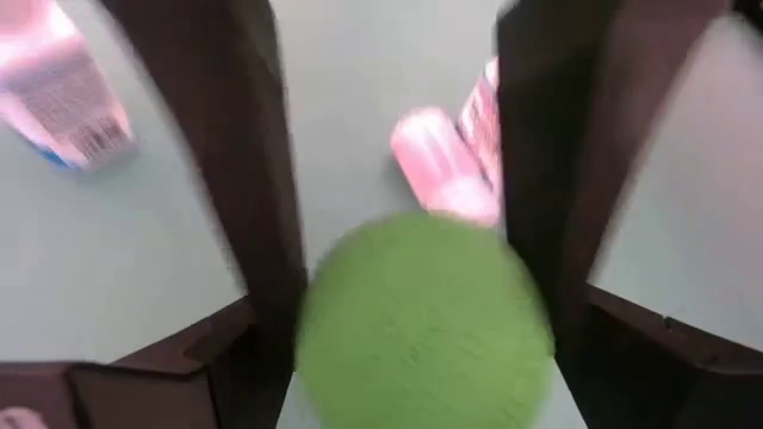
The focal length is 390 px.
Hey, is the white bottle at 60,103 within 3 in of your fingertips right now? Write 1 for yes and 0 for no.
0

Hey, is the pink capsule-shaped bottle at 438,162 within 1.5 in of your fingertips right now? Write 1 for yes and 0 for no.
0

